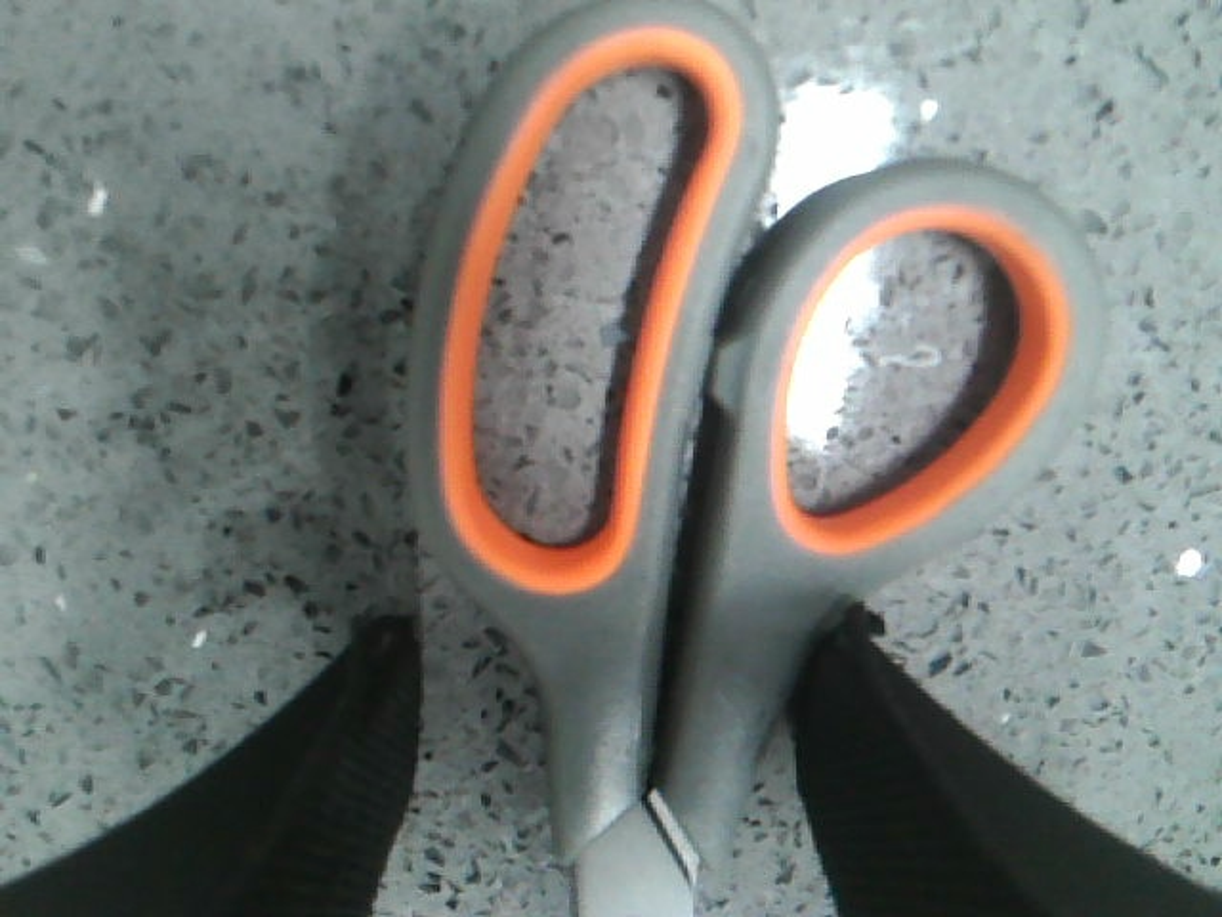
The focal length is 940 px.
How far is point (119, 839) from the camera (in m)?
0.07
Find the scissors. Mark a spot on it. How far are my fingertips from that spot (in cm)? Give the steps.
Where the fingertips would meet: pixel (609, 688), depth ≈ 11.6 cm
Scissors: pixel (652, 765), depth ≈ 12.2 cm
Forward = object depth − fingertip depth = 12.2 − 11.6 = 0.6 cm
Right of the fingertips ≈ 0.5 cm
Down from the fingertips ≈ 1.1 cm
Distance = √(forward² + right² + down²) = √(0.6² + 0.5² + 1.1²) = 1.3 cm
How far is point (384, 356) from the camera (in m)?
0.12
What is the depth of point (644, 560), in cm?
11.4
